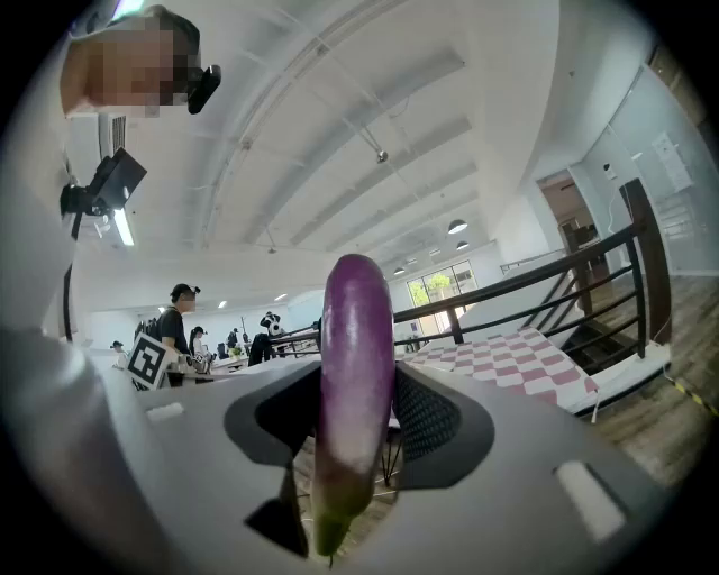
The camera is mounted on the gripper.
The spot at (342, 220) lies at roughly 4.81 metres from the camera.
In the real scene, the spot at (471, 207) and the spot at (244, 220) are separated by 6.89 metres, point to point.
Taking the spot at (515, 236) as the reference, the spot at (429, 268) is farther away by 3.15 metres.
